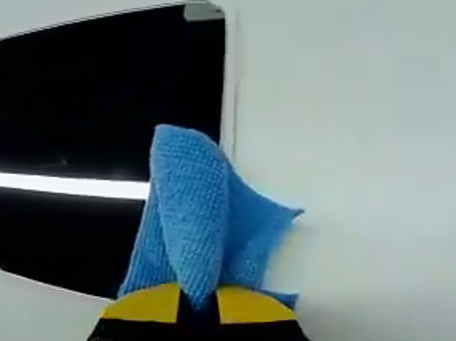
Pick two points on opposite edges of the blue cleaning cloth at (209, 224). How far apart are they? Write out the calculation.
Physical size ≈ 5.3 cm
Endpoints: (145, 210), (279, 240)
Size in pixels = √((279 − 145)² + (240 − 210)²) = 137 px
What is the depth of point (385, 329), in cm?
10.5
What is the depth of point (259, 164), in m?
0.146
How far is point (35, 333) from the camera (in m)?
0.144
